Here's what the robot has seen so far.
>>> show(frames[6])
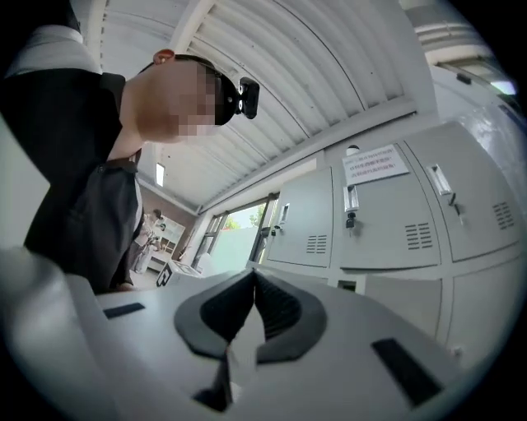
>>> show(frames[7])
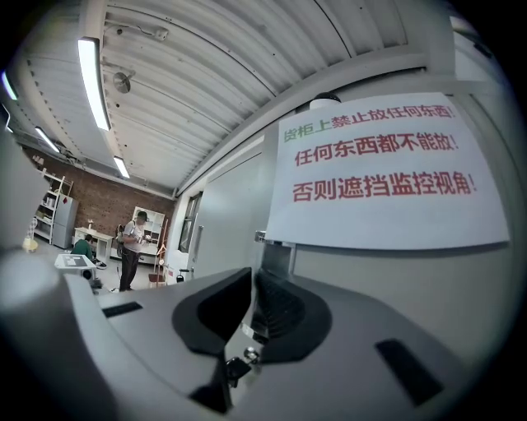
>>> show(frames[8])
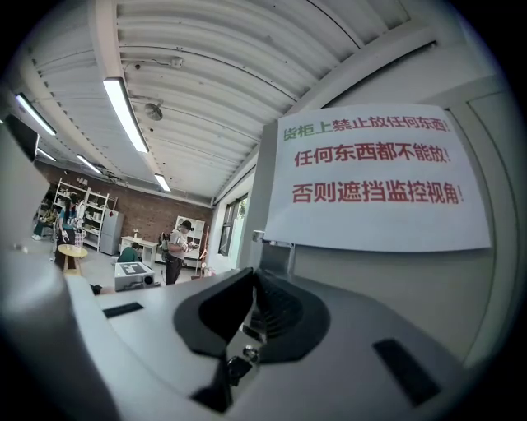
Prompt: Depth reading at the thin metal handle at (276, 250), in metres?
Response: 0.11 m

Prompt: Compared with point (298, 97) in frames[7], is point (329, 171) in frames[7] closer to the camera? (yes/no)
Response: Yes

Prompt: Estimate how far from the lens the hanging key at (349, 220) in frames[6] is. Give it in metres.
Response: 0.30 m

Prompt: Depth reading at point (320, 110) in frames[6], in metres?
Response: 1.07 m

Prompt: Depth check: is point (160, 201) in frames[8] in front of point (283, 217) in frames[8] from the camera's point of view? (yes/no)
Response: No

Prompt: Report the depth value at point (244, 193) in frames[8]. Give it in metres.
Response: 2.80 m

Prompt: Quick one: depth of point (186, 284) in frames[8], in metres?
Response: 0.07 m

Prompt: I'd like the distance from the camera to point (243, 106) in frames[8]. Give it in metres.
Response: 1.08 m

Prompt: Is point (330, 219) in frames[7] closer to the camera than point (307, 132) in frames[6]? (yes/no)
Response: Yes

